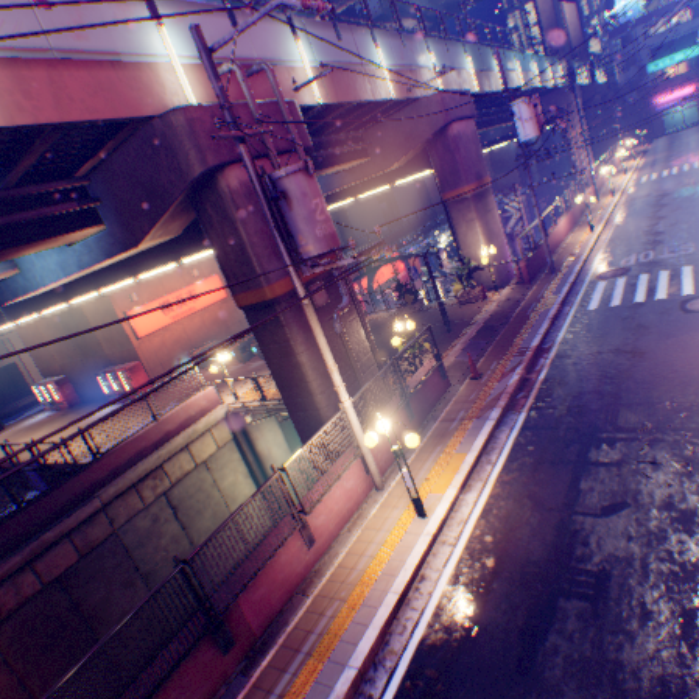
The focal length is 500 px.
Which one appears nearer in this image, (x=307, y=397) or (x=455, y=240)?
(x=307, y=397)

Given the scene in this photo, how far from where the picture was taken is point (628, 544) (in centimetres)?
784

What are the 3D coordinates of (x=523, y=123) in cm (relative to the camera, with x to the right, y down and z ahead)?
(726, -936, 1996)

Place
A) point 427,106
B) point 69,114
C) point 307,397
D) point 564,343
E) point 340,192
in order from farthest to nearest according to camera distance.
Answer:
point 340,192, point 427,106, point 564,343, point 307,397, point 69,114

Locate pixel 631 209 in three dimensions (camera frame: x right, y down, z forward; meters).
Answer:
(18.21, -9.04, 30.73)

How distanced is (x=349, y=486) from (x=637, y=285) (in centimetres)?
1405

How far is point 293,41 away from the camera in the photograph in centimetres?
1479

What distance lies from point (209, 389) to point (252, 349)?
5.49m

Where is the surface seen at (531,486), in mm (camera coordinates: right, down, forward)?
(3745, 2790, 10014)

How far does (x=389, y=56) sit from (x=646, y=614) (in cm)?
1995

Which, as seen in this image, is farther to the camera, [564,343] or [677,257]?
[677,257]

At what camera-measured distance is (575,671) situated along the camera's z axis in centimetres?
640

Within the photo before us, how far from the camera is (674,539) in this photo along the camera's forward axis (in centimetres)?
758

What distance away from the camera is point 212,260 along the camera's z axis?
1266 inches

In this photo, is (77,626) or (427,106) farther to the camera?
(427,106)

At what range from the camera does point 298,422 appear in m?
13.8

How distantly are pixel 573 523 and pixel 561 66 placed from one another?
161ft

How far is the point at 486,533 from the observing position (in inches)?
366

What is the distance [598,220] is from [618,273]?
11975 millimetres

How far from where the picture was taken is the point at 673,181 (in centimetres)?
3437

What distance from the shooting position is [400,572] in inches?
352

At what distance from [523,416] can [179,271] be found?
23688mm

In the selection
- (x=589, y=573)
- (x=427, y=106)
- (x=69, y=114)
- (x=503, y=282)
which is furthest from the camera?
(x=503, y=282)
